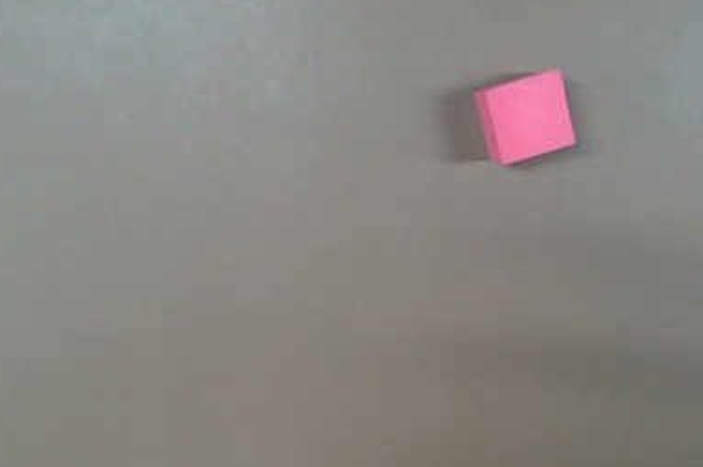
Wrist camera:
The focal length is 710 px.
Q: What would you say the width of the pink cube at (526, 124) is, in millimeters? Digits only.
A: 66
